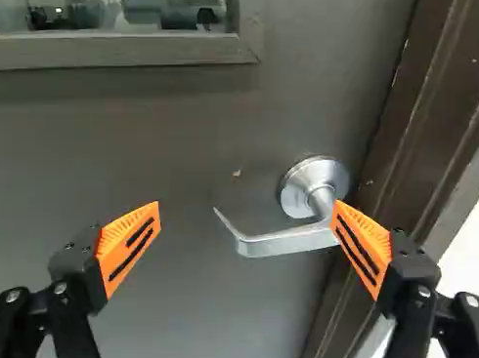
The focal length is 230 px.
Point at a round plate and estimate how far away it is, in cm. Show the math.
Position in the image: (314, 173)
Edges: (281, 205), (343, 165)
Apparent size = √((343 - 281)² + (205 - 165)²) = 74 px
Real size ≈ 8.3 cm
Distance = focal length · real size / apparent size = 230 · 8.3 / 74 = 25.8 cm
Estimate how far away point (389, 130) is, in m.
0.239
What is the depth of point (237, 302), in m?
0.364
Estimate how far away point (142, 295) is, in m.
0.310
